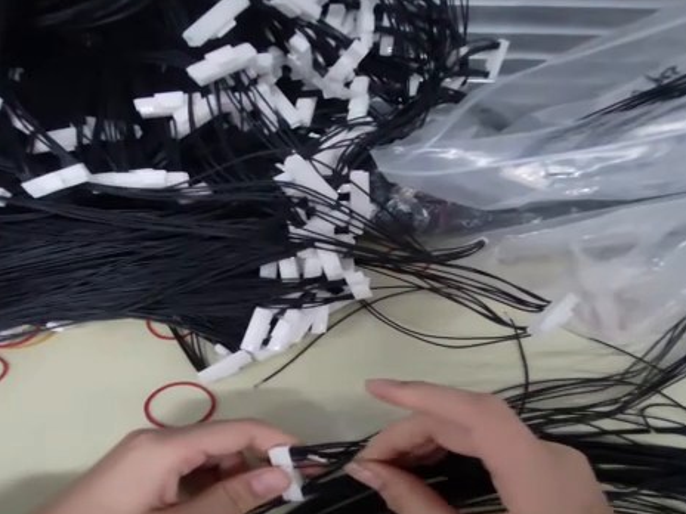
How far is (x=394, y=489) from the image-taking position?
14.6 centimetres

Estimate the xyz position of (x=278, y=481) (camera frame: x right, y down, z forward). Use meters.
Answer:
(-0.025, 0.113, 0.157)

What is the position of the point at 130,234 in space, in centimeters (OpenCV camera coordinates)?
(-11.2, -1.4, 25.0)

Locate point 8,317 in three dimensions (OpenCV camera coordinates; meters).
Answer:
(-0.181, 0.042, 0.240)

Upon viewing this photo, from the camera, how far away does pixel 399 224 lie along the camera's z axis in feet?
1.096

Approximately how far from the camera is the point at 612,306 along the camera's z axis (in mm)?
290

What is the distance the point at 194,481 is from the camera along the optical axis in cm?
17.3

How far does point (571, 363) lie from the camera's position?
0.266 meters

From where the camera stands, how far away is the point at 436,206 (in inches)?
13.47

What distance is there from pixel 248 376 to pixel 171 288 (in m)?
0.077

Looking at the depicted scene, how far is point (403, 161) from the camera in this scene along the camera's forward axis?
28.8cm

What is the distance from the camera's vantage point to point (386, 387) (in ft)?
0.464

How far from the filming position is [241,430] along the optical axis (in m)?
0.163
